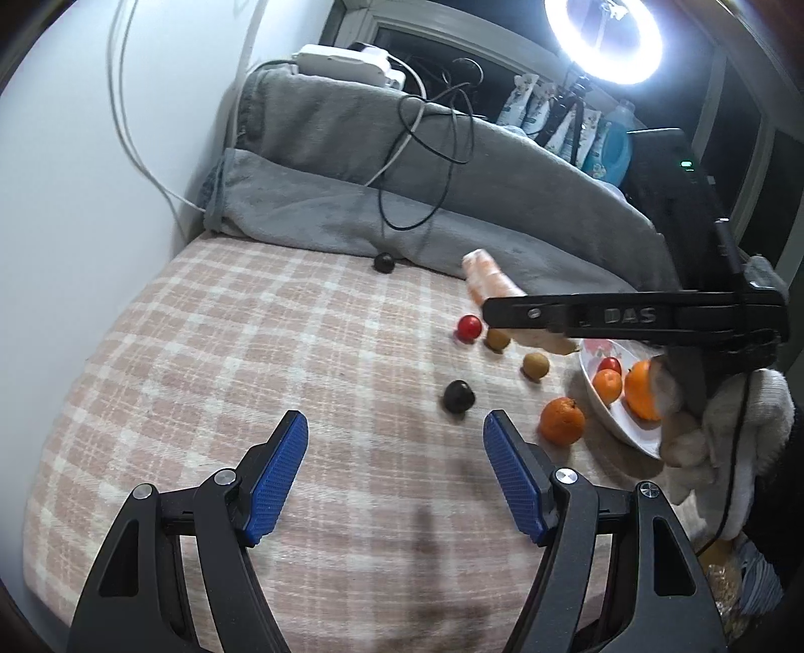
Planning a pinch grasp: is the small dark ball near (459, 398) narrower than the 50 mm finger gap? yes
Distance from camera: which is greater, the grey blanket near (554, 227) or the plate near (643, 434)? I think the grey blanket.
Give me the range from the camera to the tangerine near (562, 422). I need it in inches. Roughly 8.1 in from the viewpoint.
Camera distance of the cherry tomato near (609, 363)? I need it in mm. That's 292 mm.
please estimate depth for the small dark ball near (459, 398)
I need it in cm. The depth is 21.7 cm.
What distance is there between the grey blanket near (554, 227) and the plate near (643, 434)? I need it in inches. About 12.0 in, straight-line.
